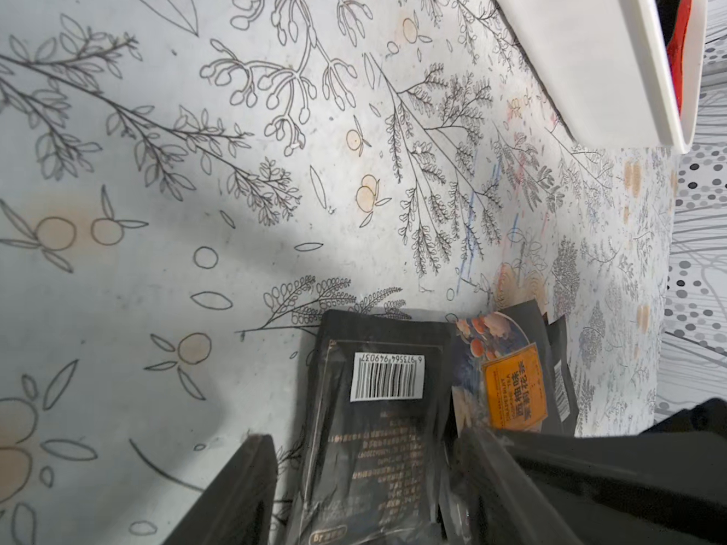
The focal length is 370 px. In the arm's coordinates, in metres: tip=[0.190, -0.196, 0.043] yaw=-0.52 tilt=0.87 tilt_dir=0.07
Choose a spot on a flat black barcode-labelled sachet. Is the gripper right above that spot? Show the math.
Flat black barcode-labelled sachet: pixel (377, 454)
Where the gripper would land: (289, 403)
Error right in the image: about 0.032 m
Error up in the image: about -0.026 m
Image right, in the arm's axes = (cos(yaw), sin(yaw)) = (cos(-0.52), sin(-0.52)) = (0.868, -0.497)
Image up, in the arm's axes = (-sin(yaw), cos(yaw)) = (0.497, 0.868)
Move = error right * image right + error up * image up = 0.032 * (0.868, -0.497) + (-0.026) * (0.497, 0.868) = (0.015, -0.038) m
Target = tip + move = (0.190, -0.196) + (0.015, -0.038) = (0.205, -0.234) m
Length of the move = sqrt(0.015^2 + (-0.038)^2) = 0.041 m
Lined up (within 0.02 m)? 0.041 >= 0.02, so no
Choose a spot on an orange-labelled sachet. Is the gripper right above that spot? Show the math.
Orange-labelled sachet: pixel (511, 392)
Where the gripper would land: (289, 403)
Error right in the image: about 0.112 m
Error up in the image: about -0.023 m, after correcting for the viewing angle (in raw pixels, the point is above the landing spot)
Image right, in the arm's axes = (cos(yaw), sin(yaw)) = (cos(-0.52), sin(-0.52)) = (0.868, -0.497)
Image up, in the arm's axes = (-sin(yaw), cos(yaw)) = (0.497, 0.868)
Move = error right * image right + error up * image up = 0.112 * (0.868, -0.497) + (-0.023) * (0.497, 0.868) = (0.086, -0.076) m
Target = tip + move = (0.190, -0.196) + (0.086, -0.076) = (0.276, -0.272) m
Length of the move = sqrt(0.086^2 + (-0.076)^2) = 0.115 m
Lined up (within 0.02 m)? 0.115 >= 0.02, so no
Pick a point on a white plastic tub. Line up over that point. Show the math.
White plastic tub: pixel (587, 22)
Where the gripper would land: (289, 403)
Error right in the image: about 0.137 m
Error up in the image: about 0.145 m
Image right, in the arm's axes = (cos(yaw), sin(yaw)) = (cos(-0.52), sin(-0.52)) = (0.868, -0.497)
Image up, in the arm's axes = (-sin(yaw), cos(yaw)) = (0.497, 0.868)
Move = error right * image right + error up * image up = 0.137 * (0.868, -0.497) + 0.145 * (0.497, 0.868) = (0.191, 0.058) m
Target = tip + move = (0.190, -0.196) + (0.191, 0.058) = (0.381, -0.138) m
Length of the move = sqrt(0.191^2 + 0.058^2) = 0.200 m
Lined up already (within 0.02 m)? 0.200 >= 0.02, so no
